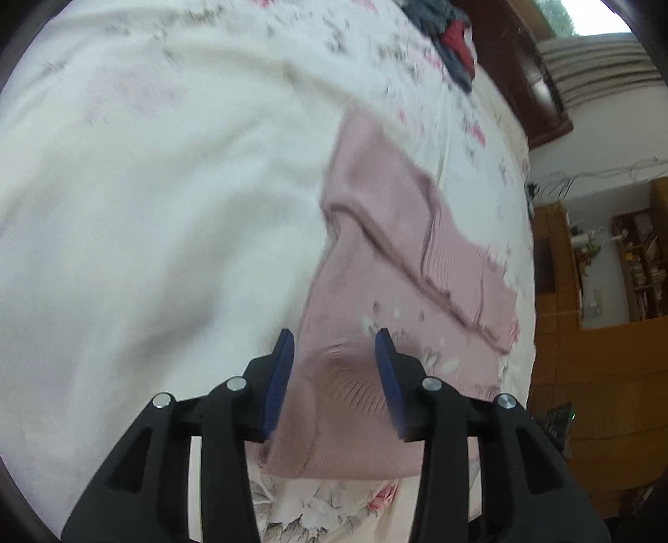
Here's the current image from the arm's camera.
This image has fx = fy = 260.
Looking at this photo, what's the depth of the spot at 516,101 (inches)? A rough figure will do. 41
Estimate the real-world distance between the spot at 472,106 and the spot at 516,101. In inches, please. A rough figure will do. 36
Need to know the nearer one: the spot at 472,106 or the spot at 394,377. spot at 394,377
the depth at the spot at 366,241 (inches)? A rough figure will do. 10
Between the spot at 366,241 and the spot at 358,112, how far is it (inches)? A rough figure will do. 7
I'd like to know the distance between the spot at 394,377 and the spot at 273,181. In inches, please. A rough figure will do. 6
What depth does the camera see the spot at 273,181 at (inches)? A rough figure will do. 7
